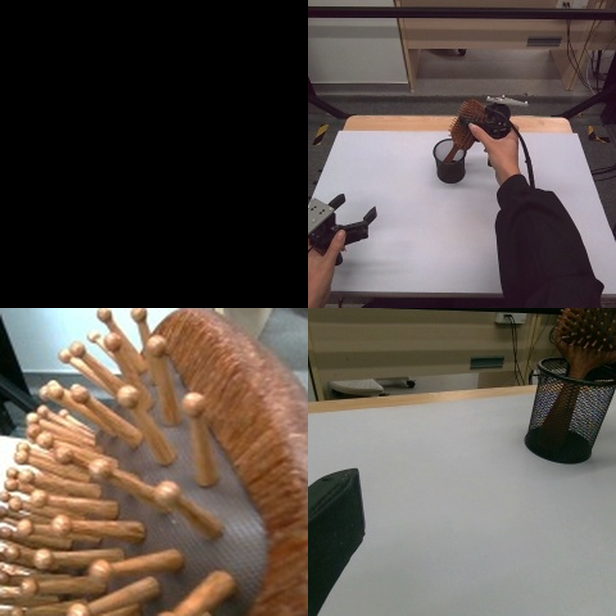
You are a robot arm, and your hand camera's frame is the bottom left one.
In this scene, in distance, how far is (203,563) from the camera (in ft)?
0.241

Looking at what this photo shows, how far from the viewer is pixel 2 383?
1408 millimetres

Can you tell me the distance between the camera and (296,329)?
1720 mm

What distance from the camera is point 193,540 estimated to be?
7.5 centimetres

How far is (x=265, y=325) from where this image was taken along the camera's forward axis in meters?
1.783

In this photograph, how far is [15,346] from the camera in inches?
65.26
